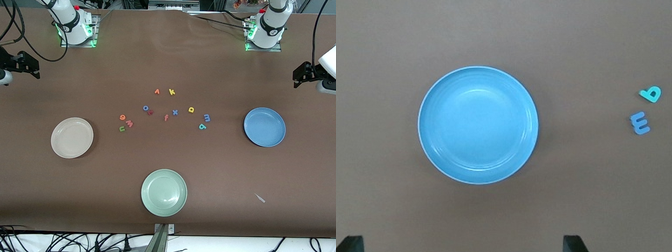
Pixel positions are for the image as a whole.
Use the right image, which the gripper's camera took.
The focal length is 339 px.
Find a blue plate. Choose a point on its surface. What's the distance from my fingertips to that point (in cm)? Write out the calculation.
Where the fingertips would meet: at (464, 243), depth ~ 16.4 cm
Blue plate: at (478, 125), depth ~ 57.4 cm
Ahead = object depth - fingertip depth = 57.4 - 16.4 = 41.0 cm
Right of the fingertips ~ -0.2 cm
Down from the fingertips ~ -4.6 cm
Distance = sqrt(ahead**2 + right**2 + down**2) = sqrt(41.0**2 + (-0.2)**2 + (-4.6)**2) = 41.3 cm
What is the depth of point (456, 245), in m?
0.613
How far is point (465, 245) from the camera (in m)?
0.612
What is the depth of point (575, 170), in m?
0.588
